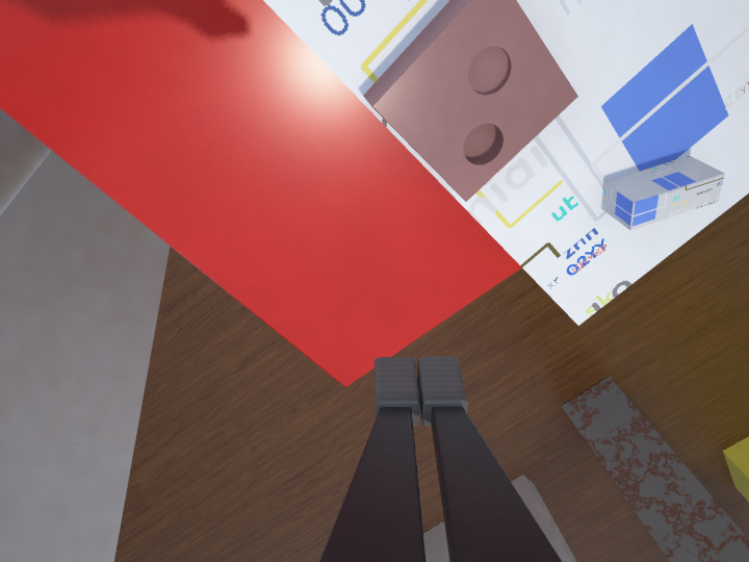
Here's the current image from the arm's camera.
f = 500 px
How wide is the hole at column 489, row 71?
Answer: Approx. 26 mm
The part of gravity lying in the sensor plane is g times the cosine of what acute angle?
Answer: Approx. 52°
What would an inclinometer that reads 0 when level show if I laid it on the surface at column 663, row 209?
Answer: Approx. 0°
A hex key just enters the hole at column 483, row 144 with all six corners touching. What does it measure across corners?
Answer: Approx. 26 mm
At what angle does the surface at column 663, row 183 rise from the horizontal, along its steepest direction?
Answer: Approx. 90°
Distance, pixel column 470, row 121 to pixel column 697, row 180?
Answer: Approx. 182 mm
